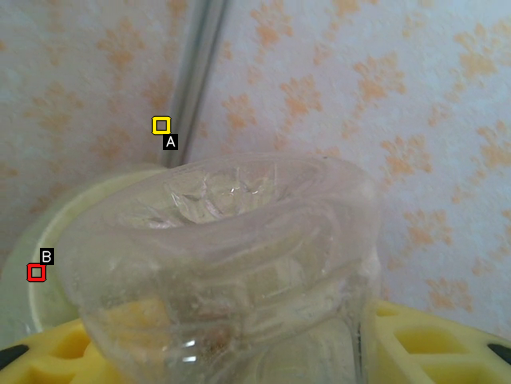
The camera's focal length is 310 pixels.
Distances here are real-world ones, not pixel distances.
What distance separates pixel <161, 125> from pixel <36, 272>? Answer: Close to 28.3 cm.
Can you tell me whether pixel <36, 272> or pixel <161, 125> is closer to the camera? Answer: Pixel <36, 272>, by the look of it.
